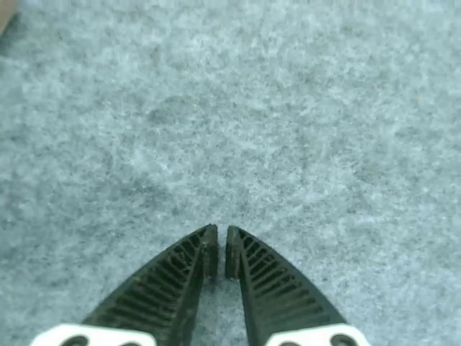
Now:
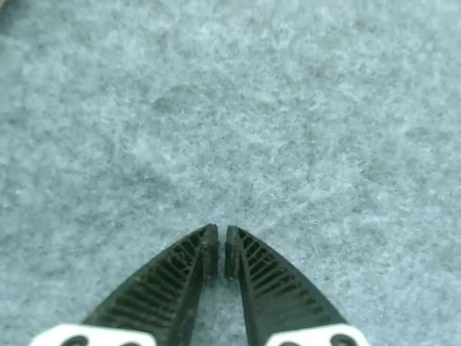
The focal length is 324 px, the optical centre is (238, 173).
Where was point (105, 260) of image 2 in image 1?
[107, 269]
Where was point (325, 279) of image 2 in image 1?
[323, 280]
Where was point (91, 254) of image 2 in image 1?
[93, 263]
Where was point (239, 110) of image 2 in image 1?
[232, 118]
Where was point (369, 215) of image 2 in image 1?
[364, 216]
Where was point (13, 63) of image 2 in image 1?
[12, 82]
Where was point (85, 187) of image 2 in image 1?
[85, 198]
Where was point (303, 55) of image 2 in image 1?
[292, 62]
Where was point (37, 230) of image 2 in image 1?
[40, 242]
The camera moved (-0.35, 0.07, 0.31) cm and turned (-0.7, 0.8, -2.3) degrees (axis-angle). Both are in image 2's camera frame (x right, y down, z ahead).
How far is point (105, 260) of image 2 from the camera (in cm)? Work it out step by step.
In image 1: (107, 269)
Lens distortion: small
Without the rotation = (107, 269) rotated by (0.7, -0.8, 2.3) degrees = (98, 260)
Disparity in x = 98 - 105 = -7 px, too small to triangulate
Depth by eye ~ 11.4 cm
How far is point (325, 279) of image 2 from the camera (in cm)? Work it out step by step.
In image 1: (323, 280)
Lens distortion: small
Without the rotation = (323, 280) rotated by (0.7, -0.8, 2.3) degrees = (314, 278)
Disparity in x = 314 - 325 = -11 px
Pixels from centre = 314 - 238 = 76 px
Depth = (focal length * move right - pixels from centre * move ahead) / disparity = (324 * (-0.35) - 76 * 0.31) / (-11) = (-113.4 - 23.56) / (-11) = -136.96 / (-11) = 12.5 cm
